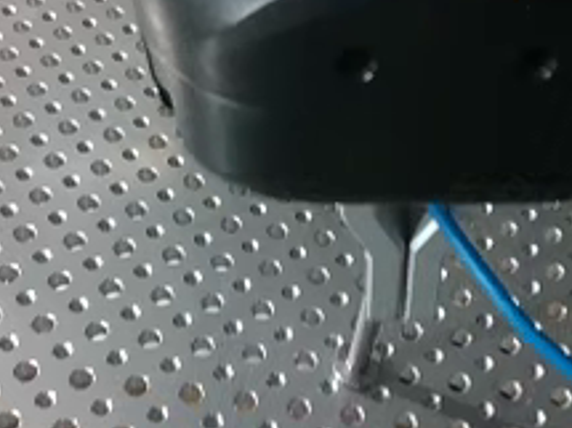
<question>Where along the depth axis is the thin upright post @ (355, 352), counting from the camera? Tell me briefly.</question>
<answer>Depth: 291mm.</answer>
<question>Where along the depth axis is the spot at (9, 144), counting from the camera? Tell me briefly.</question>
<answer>Depth: 367mm.</answer>
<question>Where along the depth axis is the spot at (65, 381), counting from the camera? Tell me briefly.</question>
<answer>Depth: 300mm.</answer>
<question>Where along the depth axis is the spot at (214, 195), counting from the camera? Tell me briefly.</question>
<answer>Depth: 355mm.</answer>
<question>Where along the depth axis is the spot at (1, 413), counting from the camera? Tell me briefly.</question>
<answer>Depth: 292mm.</answer>
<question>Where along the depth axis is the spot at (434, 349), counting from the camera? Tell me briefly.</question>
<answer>Depth: 314mm.</answer>
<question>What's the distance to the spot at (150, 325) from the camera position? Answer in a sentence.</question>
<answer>The depth is 315mm.</answer>
